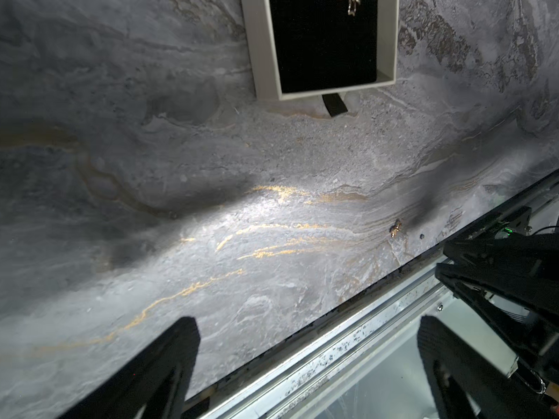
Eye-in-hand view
The distance separating the drawer at <265, 54> from the fingertips is 111 mm.
